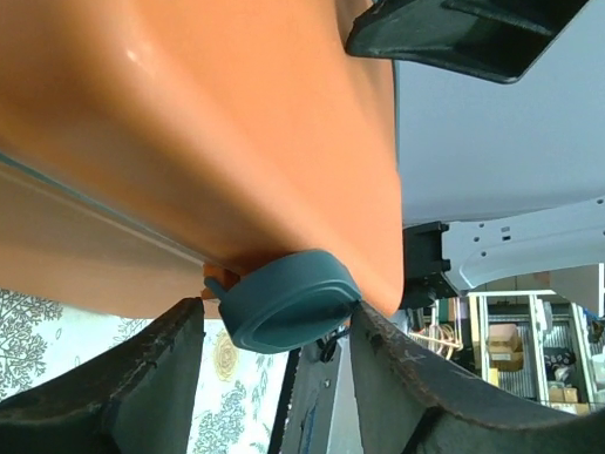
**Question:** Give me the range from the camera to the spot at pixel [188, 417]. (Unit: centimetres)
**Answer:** 12.0 centimetres

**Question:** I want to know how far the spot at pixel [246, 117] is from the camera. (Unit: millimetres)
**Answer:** 97 millimetres

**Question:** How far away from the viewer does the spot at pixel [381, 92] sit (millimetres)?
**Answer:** 222 millimetres

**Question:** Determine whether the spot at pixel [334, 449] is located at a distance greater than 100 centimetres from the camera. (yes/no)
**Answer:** No

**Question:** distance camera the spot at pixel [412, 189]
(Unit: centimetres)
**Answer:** 94.0 centimetres

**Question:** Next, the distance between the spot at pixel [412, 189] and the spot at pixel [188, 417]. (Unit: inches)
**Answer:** 33.8 inches

